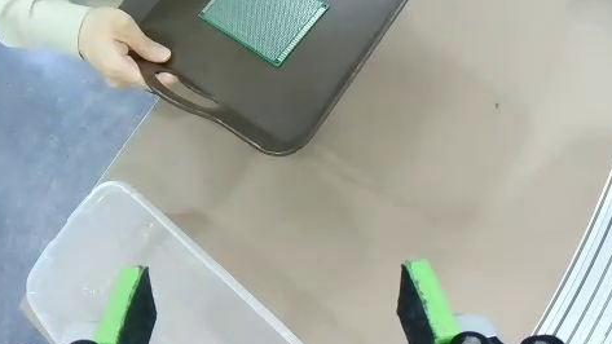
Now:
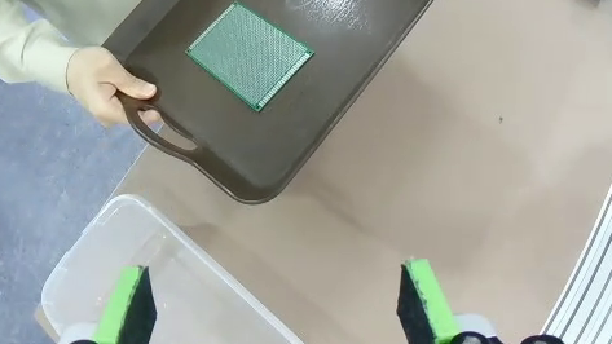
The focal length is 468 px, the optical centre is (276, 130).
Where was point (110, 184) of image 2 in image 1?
[99, 172]
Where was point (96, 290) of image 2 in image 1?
[83, 280]
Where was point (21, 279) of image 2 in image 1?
[11, 270]
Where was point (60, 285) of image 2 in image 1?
[45, 275]
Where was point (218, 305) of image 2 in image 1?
[207, 295]
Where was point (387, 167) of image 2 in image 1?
[381, 153]
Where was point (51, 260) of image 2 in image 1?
[41, 250]
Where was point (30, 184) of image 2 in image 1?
[20, 173]
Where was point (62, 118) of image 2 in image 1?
[52, 106]
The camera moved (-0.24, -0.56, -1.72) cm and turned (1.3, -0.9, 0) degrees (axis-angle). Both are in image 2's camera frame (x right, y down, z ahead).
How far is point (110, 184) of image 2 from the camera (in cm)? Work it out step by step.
In image 1: (99, 172)
Lens distortion: too large to triangulate
Depth by eye ≈ 160.7 cm
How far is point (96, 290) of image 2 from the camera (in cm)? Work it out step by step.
In image 1: (83, 280)
Lens distortion: too large to triangulate
Depth by eye ≈ 60.2 cm
